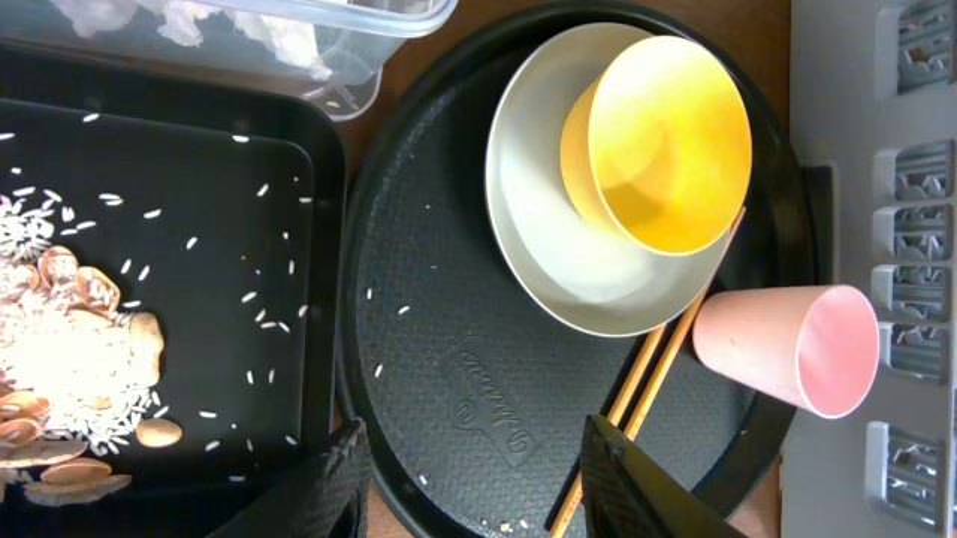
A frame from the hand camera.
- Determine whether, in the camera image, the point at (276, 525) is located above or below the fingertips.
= below
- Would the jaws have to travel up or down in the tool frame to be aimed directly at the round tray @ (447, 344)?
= down
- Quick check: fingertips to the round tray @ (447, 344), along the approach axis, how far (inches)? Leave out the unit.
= 6.2
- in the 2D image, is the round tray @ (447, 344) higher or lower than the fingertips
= higher
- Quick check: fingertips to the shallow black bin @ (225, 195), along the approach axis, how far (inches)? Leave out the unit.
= 5.8
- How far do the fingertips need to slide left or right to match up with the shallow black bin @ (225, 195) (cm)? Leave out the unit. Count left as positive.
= +11.9
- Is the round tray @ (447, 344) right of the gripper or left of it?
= left
